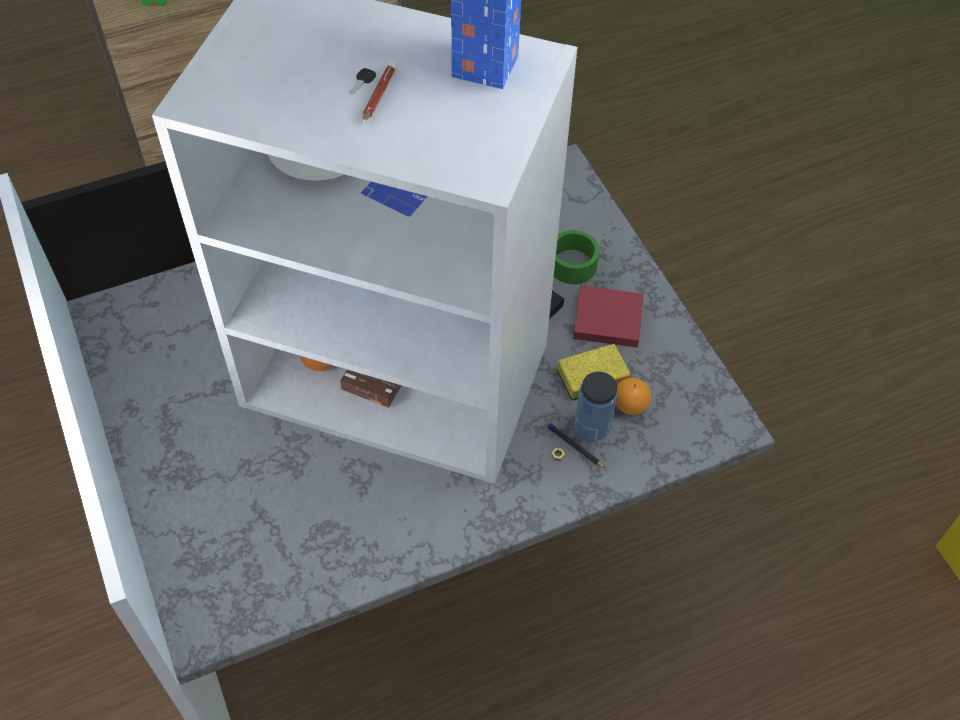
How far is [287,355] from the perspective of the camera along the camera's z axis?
205.6 cm

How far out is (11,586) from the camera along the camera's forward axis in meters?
2.772

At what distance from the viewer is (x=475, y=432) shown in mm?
1971

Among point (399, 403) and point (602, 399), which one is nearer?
point (602, 399)

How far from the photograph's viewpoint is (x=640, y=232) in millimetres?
3430

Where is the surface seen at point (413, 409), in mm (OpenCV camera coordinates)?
(-115, 86, 1996)

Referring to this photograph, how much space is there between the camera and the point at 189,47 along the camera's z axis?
3.288 meters

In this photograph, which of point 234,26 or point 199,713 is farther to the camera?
point 199,713

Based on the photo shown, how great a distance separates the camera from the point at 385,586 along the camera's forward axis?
1828mm

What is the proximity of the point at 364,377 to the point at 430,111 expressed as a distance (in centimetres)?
65.3

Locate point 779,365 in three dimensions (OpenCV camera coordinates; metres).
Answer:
(0.822, 0.015, 3.165)

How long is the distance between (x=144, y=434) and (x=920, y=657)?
1851 mm

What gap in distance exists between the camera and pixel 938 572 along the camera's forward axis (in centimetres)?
282.3

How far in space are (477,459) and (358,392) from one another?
0.791 feet

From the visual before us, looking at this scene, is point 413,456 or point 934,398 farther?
point 934,398

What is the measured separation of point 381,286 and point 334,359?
0.240 metres

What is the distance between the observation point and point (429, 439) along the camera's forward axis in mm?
1962
